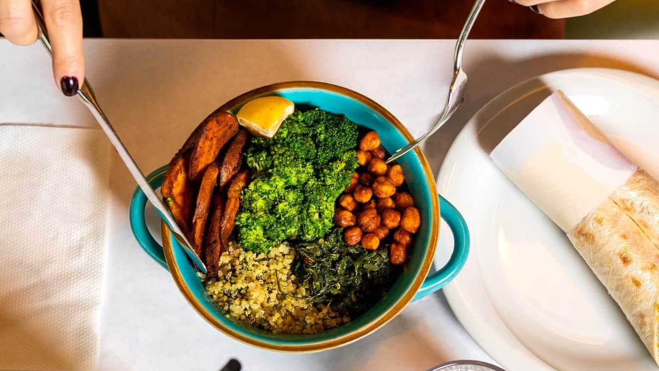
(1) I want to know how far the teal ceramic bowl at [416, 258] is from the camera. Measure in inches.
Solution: 17.2 in
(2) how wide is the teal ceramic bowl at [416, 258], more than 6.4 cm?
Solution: yes
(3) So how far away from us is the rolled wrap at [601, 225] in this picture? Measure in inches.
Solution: 19.5 in
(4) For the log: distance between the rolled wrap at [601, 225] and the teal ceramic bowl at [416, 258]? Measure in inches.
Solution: 5.5 in
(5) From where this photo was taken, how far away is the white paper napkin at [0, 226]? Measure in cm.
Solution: 51.9 cm
